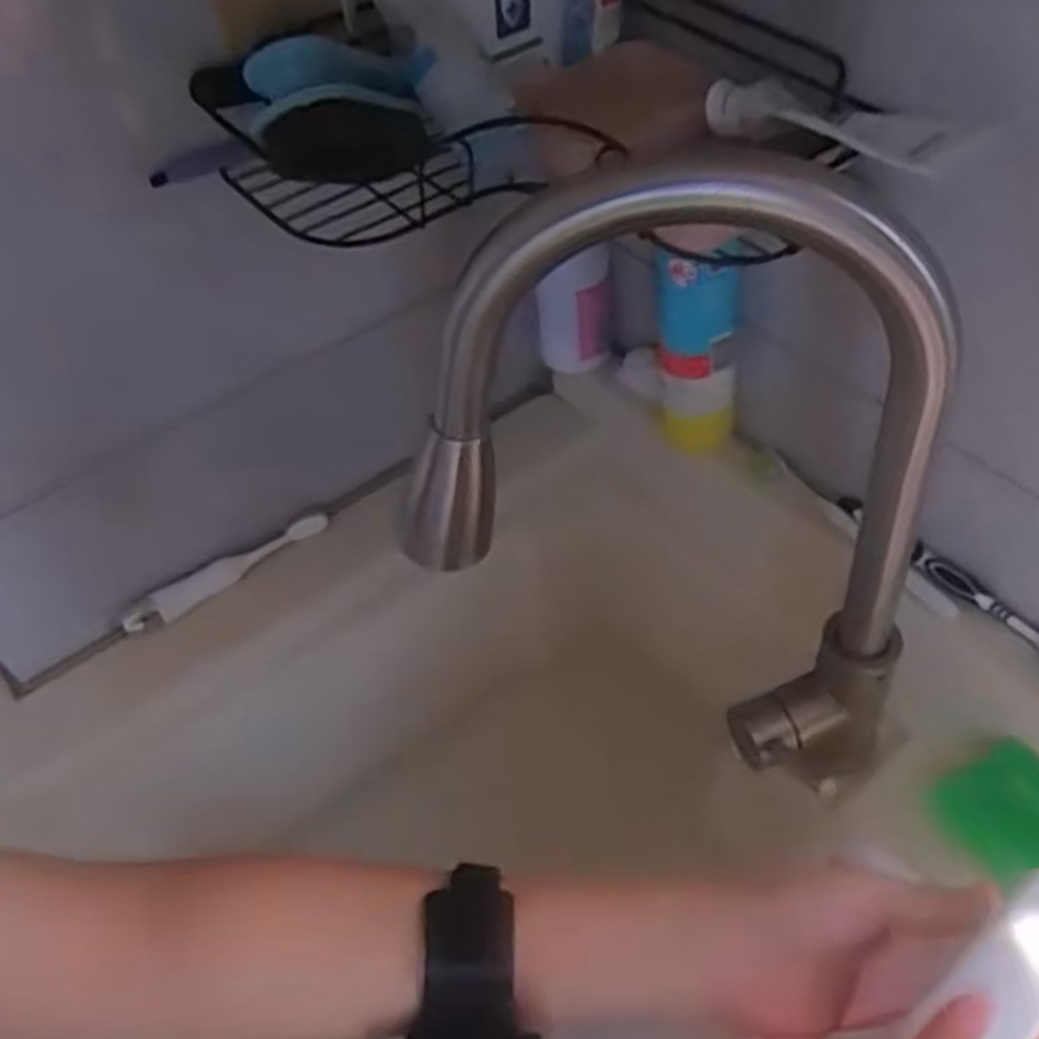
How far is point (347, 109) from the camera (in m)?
0.46
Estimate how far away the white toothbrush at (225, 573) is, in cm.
72.2
